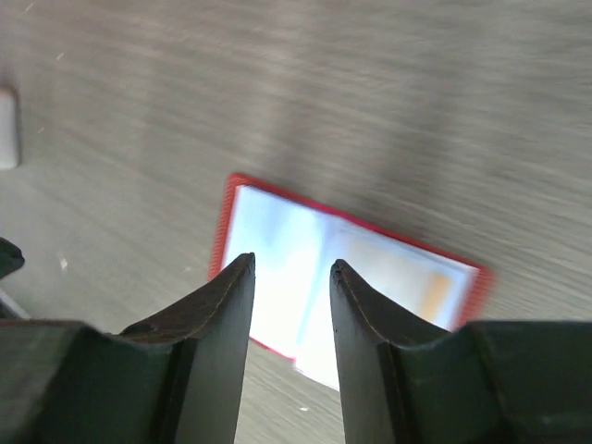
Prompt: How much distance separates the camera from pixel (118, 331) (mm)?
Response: 322 mm

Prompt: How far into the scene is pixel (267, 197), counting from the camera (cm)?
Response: 22.1 cm

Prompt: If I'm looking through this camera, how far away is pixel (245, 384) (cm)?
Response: 25.9 cm

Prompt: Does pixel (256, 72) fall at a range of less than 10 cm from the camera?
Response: nope

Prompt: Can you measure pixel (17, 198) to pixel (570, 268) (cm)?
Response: 45.8 cm

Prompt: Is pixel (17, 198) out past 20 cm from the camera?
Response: yep

